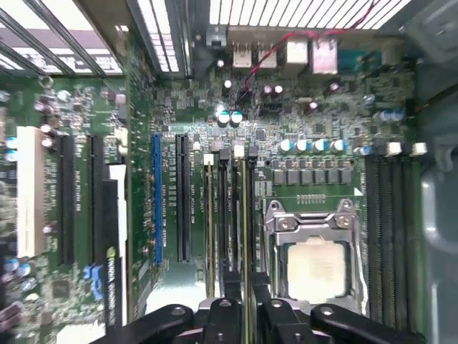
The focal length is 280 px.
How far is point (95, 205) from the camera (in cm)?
19.8
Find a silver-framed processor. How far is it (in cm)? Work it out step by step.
Position in the image: (313, 267)
Endpoints: (264, 258), (361, 256)
Size in pixels = sqrt((361 - 264)**2 + (258 - 256)**2) = 97 px
Physical size ~ 7.4 cm
Distance from the camera = focal length * physical size / size in pixels = 280 * 7.4 / 97 = 21.4 cm
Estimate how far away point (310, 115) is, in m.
0.22
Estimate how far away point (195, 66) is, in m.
0.21
